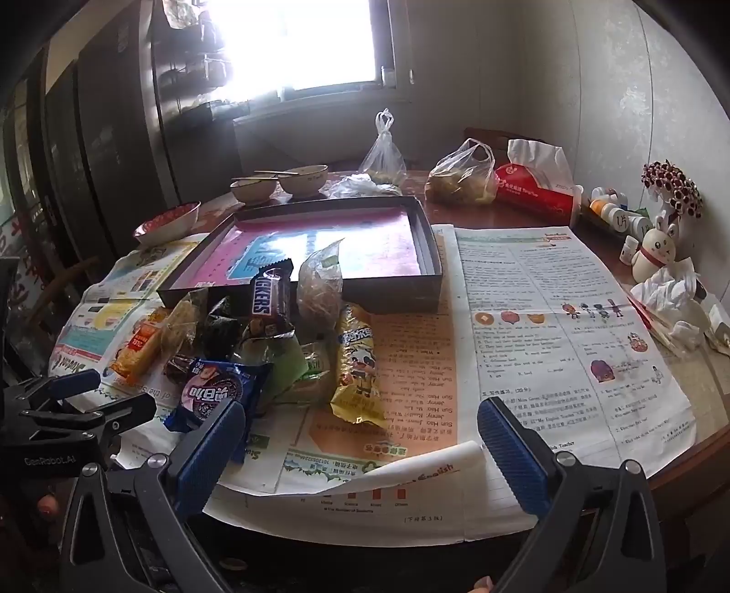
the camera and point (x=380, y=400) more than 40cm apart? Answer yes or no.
No

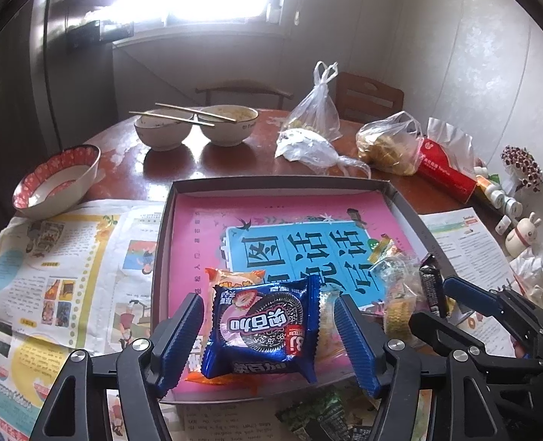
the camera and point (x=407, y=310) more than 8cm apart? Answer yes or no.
Yes

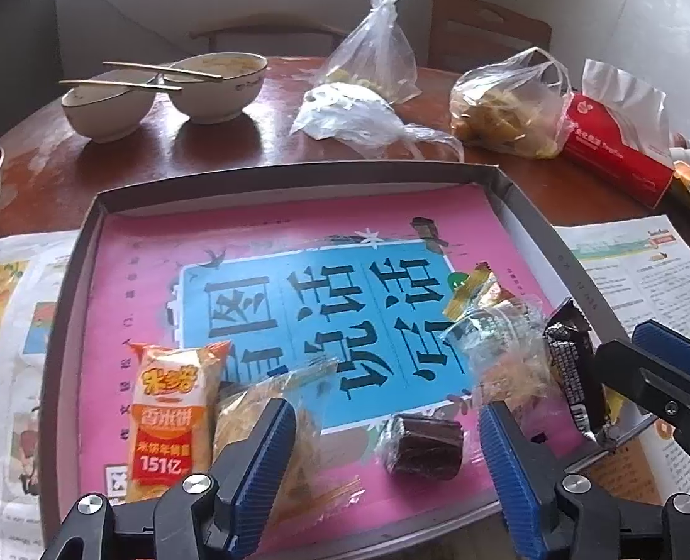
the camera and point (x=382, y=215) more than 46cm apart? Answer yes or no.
No

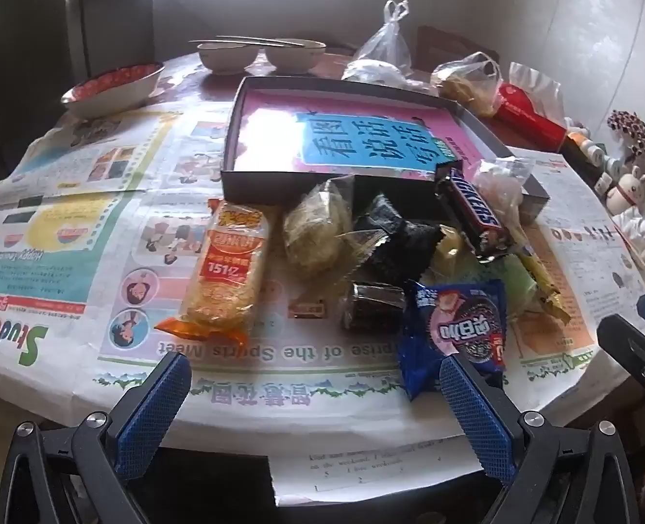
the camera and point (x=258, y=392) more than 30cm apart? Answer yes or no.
No

